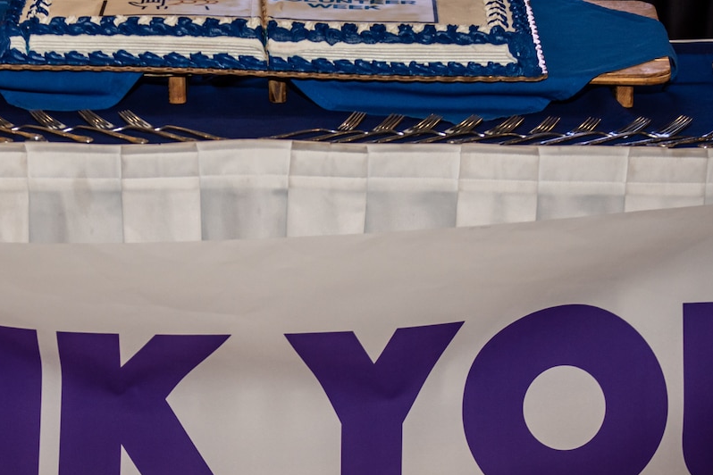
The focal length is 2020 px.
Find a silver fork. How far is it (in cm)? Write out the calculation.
Location: (71, 129)
Opposite edges: (31, 116), (147, 141)
Apparent span = √((147 − 31)² + (141 − 116)²) = 119 px
True span ≈ 13.5 cm
Distance from the camera = focal length × true span / apparent span = 2020 × 13.5 / 119 = 229.2 cm
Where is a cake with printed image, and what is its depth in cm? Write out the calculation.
Location: (271, 12)
Opposite edges: (8, 12), (533, 23)
Apparent span = √((533 − 8)² + (23 − 12)²) = 525 px
True span ≈ 62.2 cm
Distance from the camera = focal length × true span / apparent span = 2020 × 62.2 / 525 = 239.3 cm
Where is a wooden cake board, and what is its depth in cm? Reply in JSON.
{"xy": [274, 86], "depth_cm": 235.7}
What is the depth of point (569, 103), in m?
2.373
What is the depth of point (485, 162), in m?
2.251
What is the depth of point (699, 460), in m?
2.215
